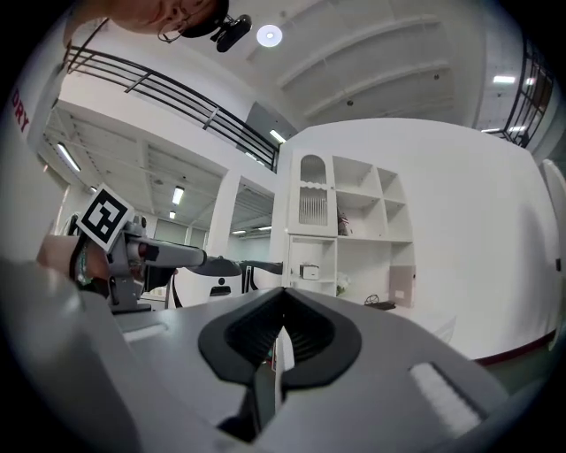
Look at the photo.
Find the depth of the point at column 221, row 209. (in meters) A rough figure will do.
Looks like 1.76 meters.

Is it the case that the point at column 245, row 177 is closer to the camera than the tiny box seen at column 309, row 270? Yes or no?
no

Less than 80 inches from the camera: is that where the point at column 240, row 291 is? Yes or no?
yes

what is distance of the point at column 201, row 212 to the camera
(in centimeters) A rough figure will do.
Roughly 430 centimeters.

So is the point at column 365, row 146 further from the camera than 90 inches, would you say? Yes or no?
no

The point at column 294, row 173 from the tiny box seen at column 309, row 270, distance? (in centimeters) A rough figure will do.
Roughly 60 centimeters in a straight line.

